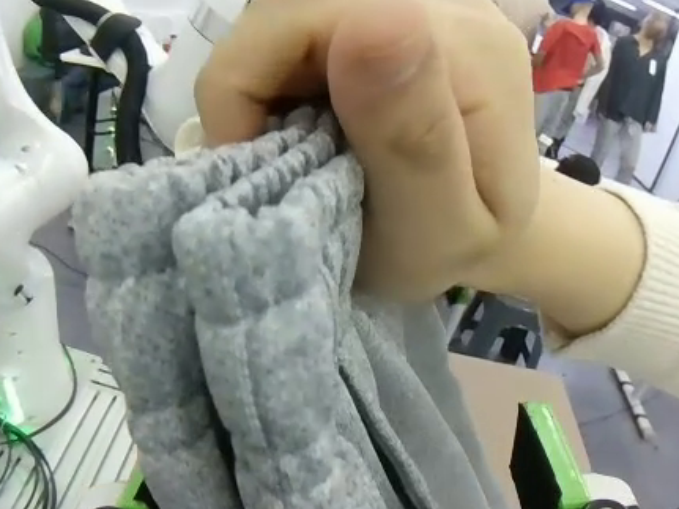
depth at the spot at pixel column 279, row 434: 83 millimeters
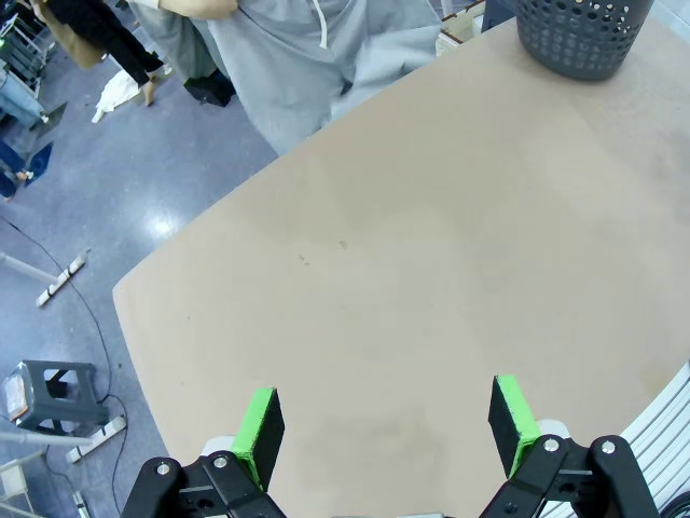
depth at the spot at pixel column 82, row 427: 1495 millimeters
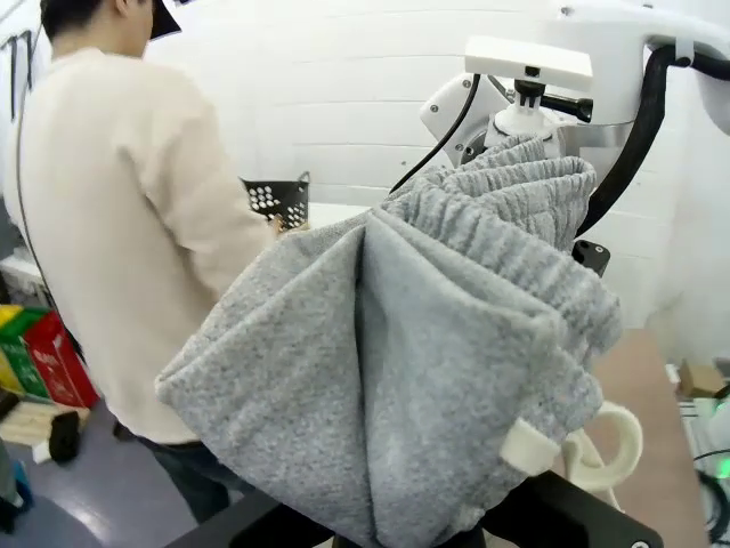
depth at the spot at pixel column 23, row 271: 1424 millimeters
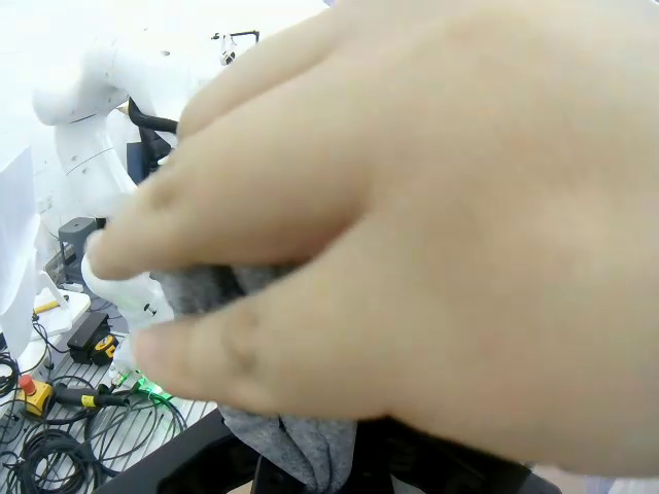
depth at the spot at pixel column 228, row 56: 2156 millimeters
